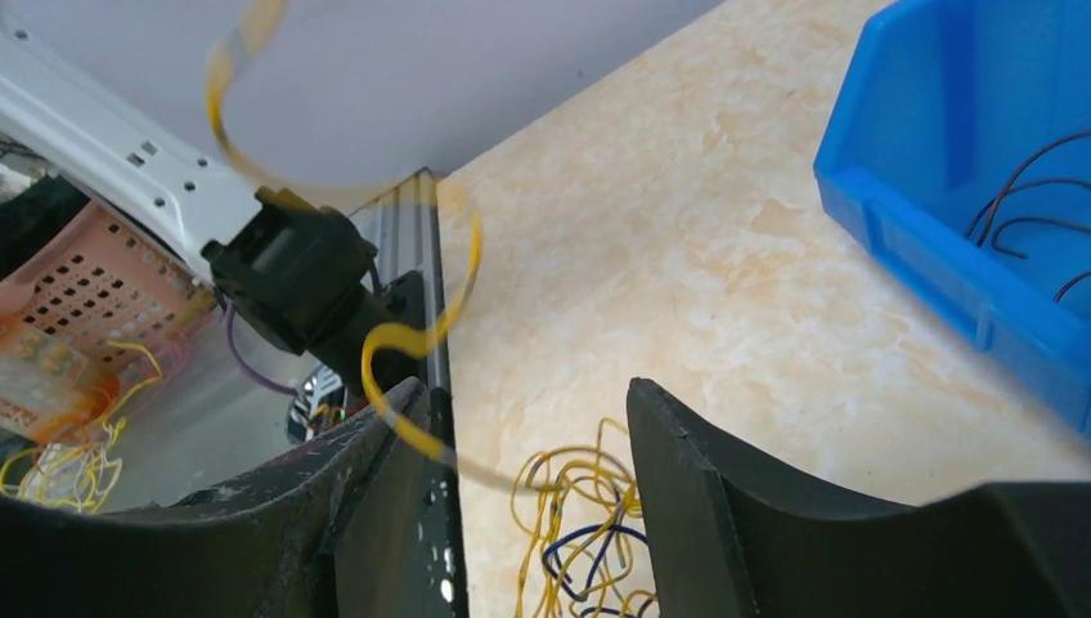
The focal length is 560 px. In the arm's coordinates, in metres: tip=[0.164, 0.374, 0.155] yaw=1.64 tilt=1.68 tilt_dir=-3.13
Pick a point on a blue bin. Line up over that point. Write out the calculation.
Blue bin: at (968, 84)
Spot straight below the gripper: (690, 582)
Offset right in the picture ~ 0.184 m
Offset up in the picture ~ 0.159 m
Picture right, in the arm's axes = (cos(yaw), sin(yaw)) = (cos(1.64), sin(1.64)) = (-0.069, 0.998)
Picture up, in the arm's axes = (-sin(yaw), cos(yaw)) = (-0.998, -0.069)
Move = offset right * picture right + offset up * picture up = 0.184 * (-0.069, 0.998) + 0.159 * (-0.998, -0.069) = (-0.171, 0.173) m
Target = tip + move = (0.164, 0.374) + (-0.171, 0.173) = (-0.007, 0.547) m
Length of the move = sqrt((-0.171)**2 + 0.173**2) = 0.243 m
Lined up to begin with (within 0.02 m)? 0.243 >= 0.02, so no
